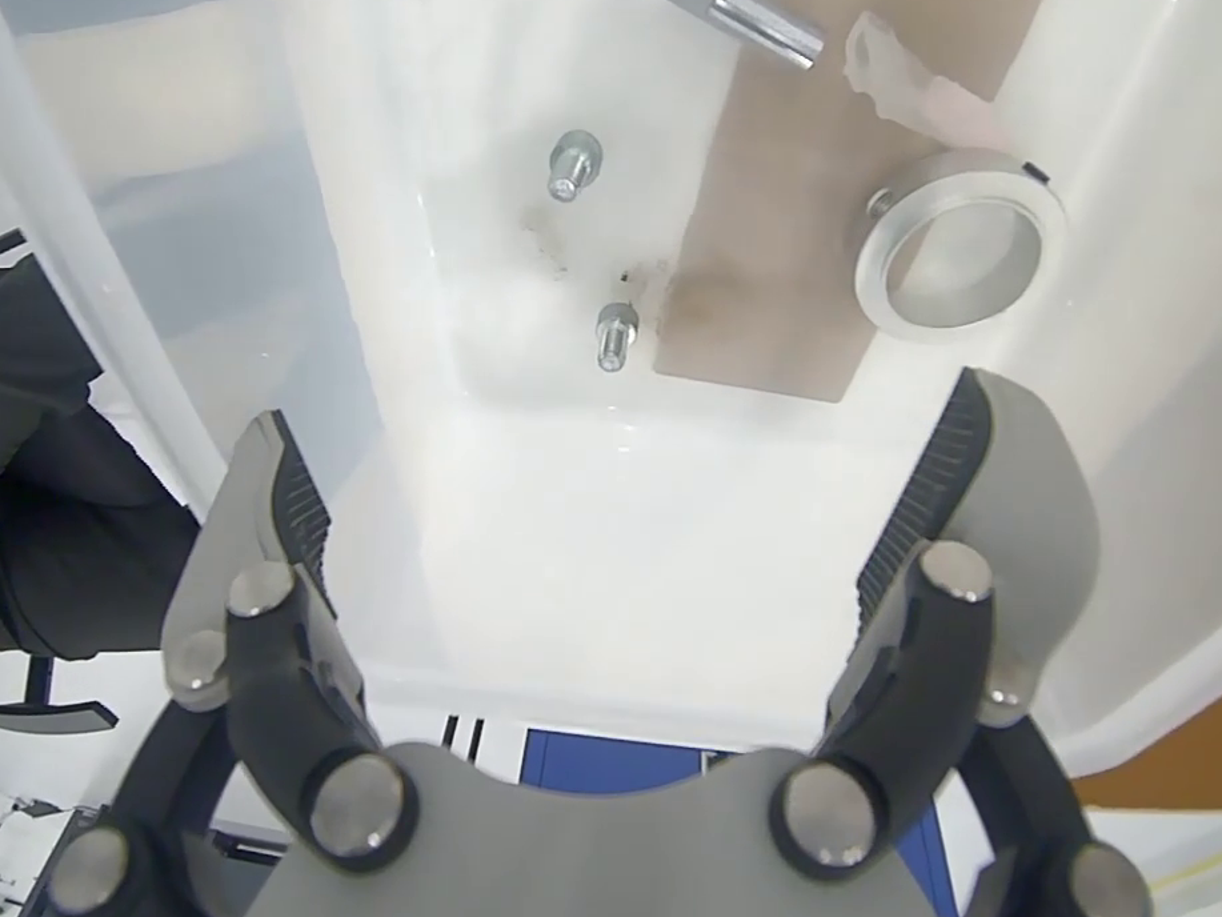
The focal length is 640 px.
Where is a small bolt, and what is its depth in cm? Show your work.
Pixel: (614, 331)
Endpoints: (618, 303), (618, 369)
Apparent span = 369 - 303 = 66 px
True span ≈ 2.0 cm
Depth = focal length * true span / apparent span = 640 * 2.0 / 66 = 19.4 cm
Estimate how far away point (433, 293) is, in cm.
19.0
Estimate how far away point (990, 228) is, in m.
0.16
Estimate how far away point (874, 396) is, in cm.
20.1
